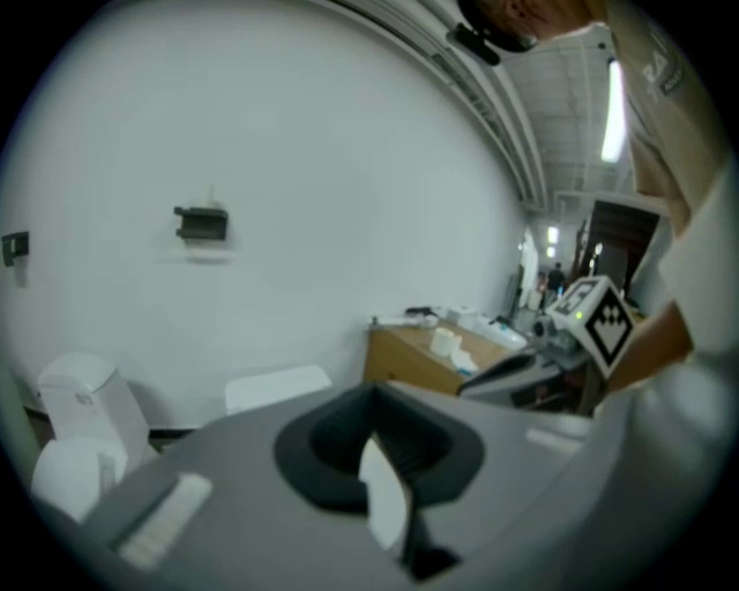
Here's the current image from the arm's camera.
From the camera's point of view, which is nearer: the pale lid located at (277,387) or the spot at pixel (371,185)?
pale lid located at (277,387)
